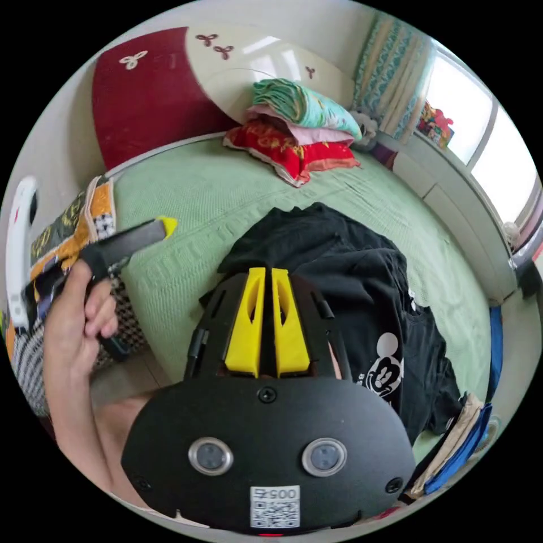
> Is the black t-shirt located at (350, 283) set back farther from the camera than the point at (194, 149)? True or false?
false
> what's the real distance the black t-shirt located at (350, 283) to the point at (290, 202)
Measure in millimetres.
277
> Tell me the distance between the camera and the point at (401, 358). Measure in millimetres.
219
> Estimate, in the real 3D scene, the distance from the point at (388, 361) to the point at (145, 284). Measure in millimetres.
488
